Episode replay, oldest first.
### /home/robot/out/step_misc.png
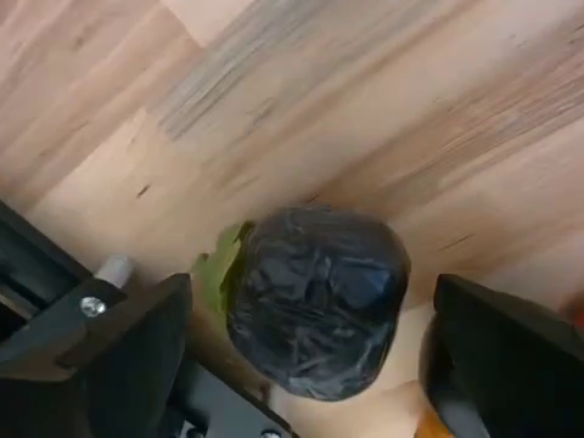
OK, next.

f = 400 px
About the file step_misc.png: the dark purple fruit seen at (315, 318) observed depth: 10.6 cm
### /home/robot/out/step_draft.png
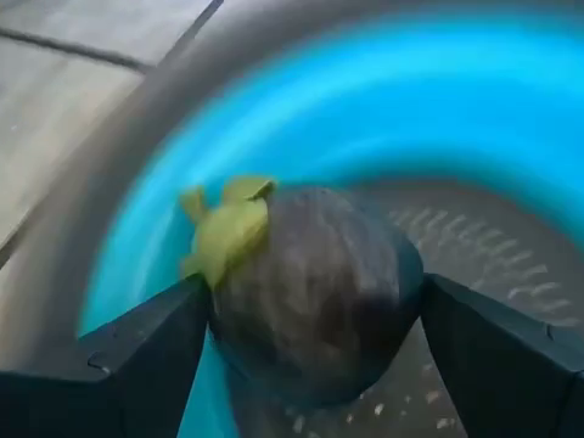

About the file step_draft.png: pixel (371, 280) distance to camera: 9.1 cm
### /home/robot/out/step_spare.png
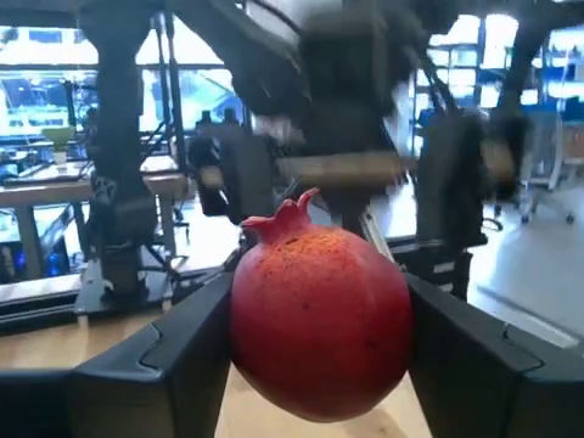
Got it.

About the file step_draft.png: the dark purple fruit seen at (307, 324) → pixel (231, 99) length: 7.5 cm
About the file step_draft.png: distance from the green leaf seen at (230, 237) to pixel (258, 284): 1.4 cm
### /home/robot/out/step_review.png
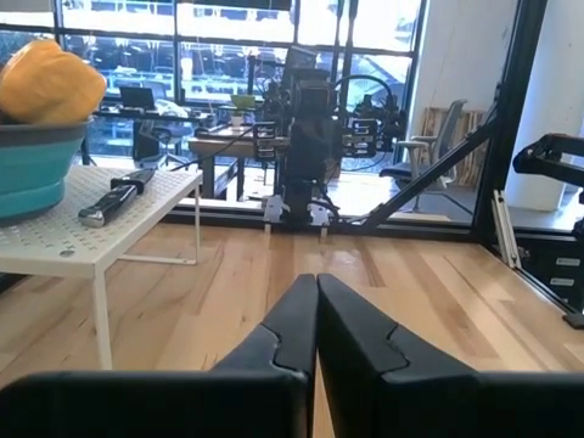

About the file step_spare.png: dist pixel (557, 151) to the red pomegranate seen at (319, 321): 471.9 cm
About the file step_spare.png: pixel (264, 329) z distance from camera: 8.5 cm
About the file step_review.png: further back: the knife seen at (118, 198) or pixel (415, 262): pixel (415, 262)
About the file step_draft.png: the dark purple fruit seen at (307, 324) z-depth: 8.9 cm
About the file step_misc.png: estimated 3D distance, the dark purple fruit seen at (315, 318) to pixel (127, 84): 9.4 cm
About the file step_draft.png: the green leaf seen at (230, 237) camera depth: 9.8 cm
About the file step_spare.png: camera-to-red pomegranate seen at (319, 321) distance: 8.2 cm
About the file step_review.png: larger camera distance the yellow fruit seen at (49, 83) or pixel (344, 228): pixel (344, 228)
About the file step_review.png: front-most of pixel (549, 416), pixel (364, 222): pixel (549, 416)
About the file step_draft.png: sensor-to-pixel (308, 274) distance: 9.1 cm
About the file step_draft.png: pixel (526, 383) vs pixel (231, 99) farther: pixel (231, 99)
